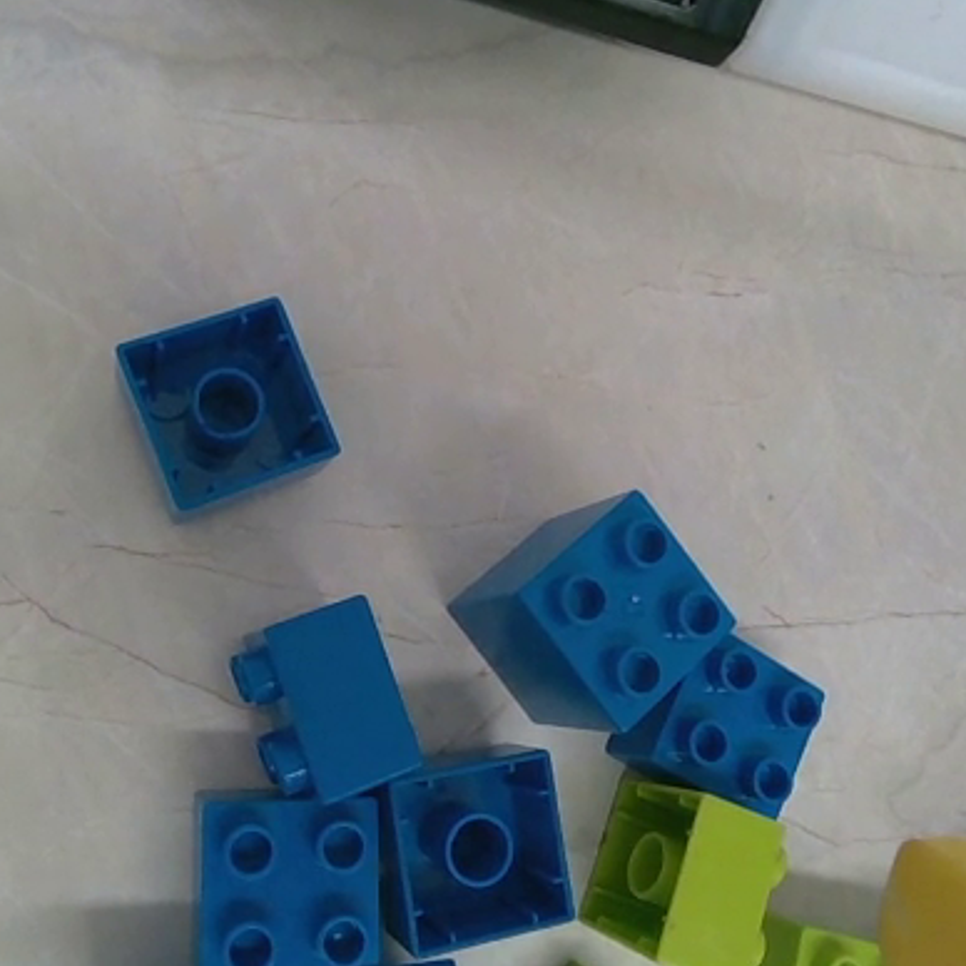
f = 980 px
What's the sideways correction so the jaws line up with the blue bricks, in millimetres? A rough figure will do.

19 mm left.

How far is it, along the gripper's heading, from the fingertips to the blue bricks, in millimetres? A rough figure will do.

~57 mm.

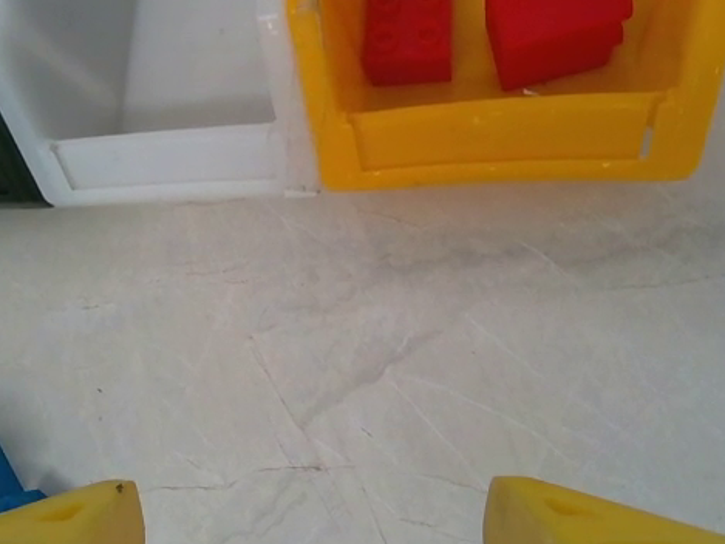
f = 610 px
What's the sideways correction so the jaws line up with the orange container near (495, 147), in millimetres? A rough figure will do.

60 mm right.

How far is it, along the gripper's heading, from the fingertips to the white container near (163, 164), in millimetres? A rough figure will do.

~158 mm.

